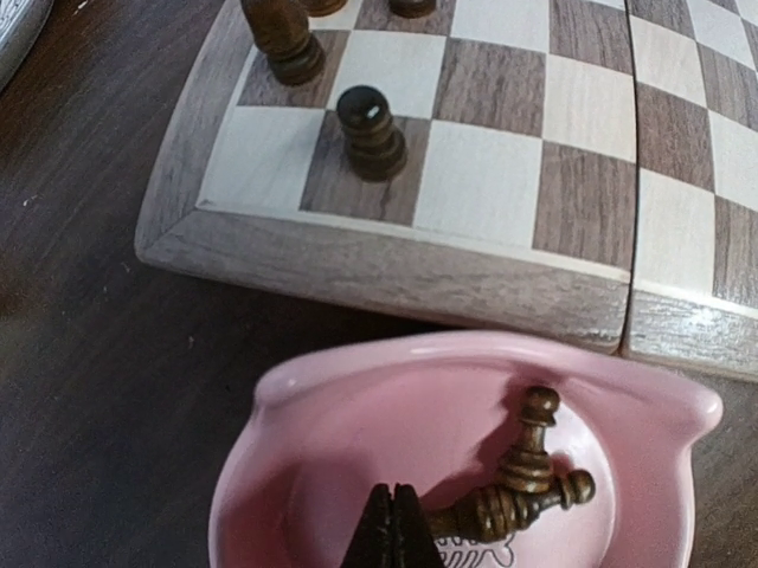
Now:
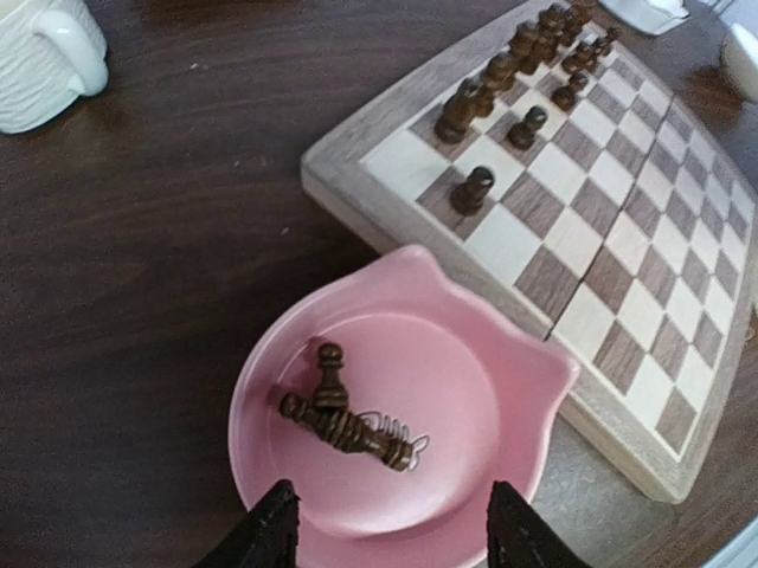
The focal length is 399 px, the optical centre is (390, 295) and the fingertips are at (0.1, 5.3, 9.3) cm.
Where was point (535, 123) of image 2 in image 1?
out of view
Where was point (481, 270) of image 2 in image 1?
[465, 256]
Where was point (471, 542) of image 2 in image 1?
out of view
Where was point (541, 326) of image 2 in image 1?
[612, 287]
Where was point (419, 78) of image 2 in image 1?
[226, 23]
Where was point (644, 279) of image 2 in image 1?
[720, 106]
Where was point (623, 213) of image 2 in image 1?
[633, 17]
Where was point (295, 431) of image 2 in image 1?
out of view
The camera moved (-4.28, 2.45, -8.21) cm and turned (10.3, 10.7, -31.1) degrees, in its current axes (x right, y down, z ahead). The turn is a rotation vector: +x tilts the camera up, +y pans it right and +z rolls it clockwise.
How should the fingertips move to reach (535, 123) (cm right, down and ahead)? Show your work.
Match in image 1: out of view, so can't triangulate
Depth ≈ 18.3 cm
Right of the camera ≈ 7.5 cm
Down from the camera ≈ -8.8 cm
Offset = (right, down, depth) − fingertips = (7.5, -8.8, 18.3) − (0.1, 5.3, 9.3) = (7.4, -14.1, 9.0) cm
Between the fingers? no
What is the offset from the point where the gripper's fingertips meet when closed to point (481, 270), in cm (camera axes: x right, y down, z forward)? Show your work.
Match in image 1: (465, 256)
Lens distortion: small
Corrected for the turn = (465, 256) rotated by (-10.3, -10.7, 31.1) degrees = (383, 349)
Parallax in x = 383 − 481 = -98 px
Pixels from centre = 383 − 390 = -7 px
Depth = (focal length × move right − pixels from centre × move ahead) ÷ parallax = (399 × (-4.28) − (-7) × (-8.21)) ÷ (-98) = (-1707.72 − 57.47) ÷ (-98) = -1765.19 ÷ (-98) = 18.0 cm
Right of the camera = (x − centre x) × depth ÷ focal length = (481 − 390) × 18.0 ÷ 399 = 4.1 cm
Down from the camera = (y − centre y) × depth ÷ focal length = (270 − 295) × 18.0 ÷ 399 = -1.1 cm
Offset = (right, down, depth) − fingertips = (4.1, -1.1, 18.0) − (0.1, 5.3, 9.3) = (4.0, -6.4, 8.7) cm
Between the fingers? no
